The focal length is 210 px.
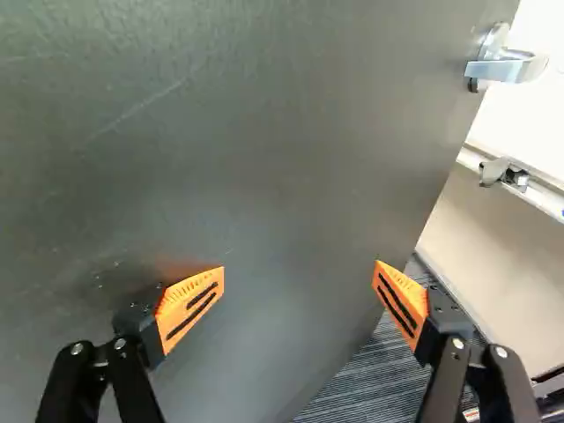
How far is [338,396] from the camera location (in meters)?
0.775

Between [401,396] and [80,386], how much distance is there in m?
1.031

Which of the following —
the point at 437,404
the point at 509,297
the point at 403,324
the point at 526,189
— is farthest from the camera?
the point at 509,297

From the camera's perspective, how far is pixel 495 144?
0.698 m

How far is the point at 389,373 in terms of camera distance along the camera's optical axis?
32.35 inches

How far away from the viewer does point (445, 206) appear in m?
1.072

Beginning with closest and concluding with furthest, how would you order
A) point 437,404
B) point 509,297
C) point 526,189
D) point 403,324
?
point 437,404 < point 403,324 < point 526,189 < point 509,297

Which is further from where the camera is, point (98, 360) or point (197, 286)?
point (197, 286)

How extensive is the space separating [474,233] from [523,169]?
0.380m

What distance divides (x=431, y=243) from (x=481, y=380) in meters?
1.291

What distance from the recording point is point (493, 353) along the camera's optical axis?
0.322ft

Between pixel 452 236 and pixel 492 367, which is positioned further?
pixel 452 236

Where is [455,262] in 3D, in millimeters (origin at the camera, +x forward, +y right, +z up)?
(1030, 826, -208)

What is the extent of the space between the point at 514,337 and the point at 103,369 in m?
1.248

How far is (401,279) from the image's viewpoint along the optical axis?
0.489 ft

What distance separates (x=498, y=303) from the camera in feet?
2.759

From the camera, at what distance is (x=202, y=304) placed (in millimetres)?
165

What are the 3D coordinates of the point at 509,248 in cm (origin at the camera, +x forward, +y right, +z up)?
(78.1, 84.5, -11.0)

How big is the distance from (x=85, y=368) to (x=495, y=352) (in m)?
0.193

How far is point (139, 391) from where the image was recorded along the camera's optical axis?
8.2 centimetres

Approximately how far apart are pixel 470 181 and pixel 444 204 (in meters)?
0.180

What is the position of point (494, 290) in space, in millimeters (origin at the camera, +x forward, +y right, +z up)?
(853, 859, -292)
